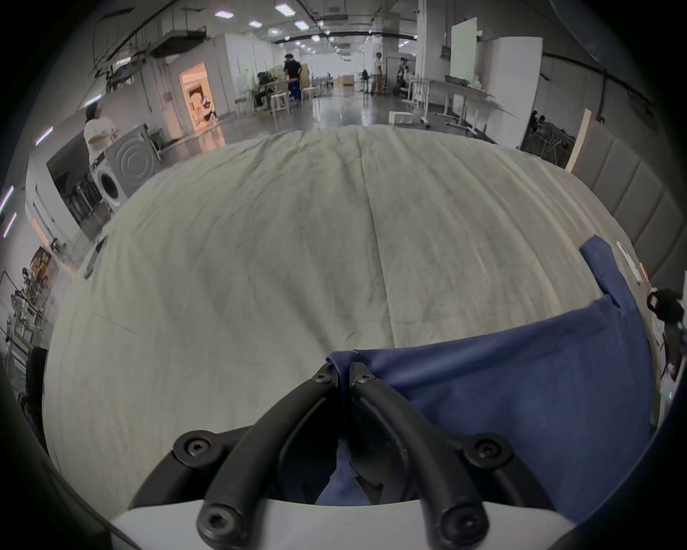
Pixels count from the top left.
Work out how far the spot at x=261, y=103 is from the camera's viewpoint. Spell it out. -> One hundred fifty inches
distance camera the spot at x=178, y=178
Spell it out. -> Seventeen inches
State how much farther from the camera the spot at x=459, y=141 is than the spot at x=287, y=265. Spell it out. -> Ten inches
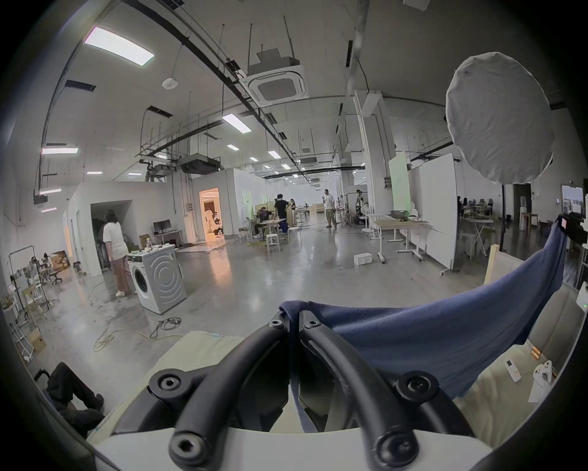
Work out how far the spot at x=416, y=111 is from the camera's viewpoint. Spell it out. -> One hundred seventy-eight inches
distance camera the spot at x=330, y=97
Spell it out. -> One hundred eighty inches
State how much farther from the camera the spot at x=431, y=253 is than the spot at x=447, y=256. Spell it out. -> Twenty-three inches
